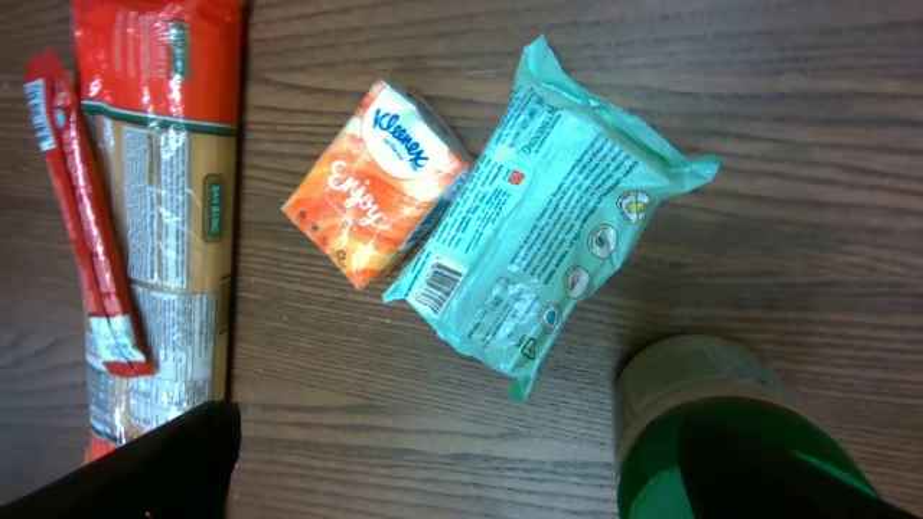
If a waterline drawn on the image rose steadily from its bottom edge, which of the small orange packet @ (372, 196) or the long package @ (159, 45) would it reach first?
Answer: The small orange packet.
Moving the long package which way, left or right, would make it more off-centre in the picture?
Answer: Left.
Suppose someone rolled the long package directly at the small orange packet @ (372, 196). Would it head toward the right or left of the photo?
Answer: Right.
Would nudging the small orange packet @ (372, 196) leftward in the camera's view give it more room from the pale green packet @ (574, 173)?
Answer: Yes.
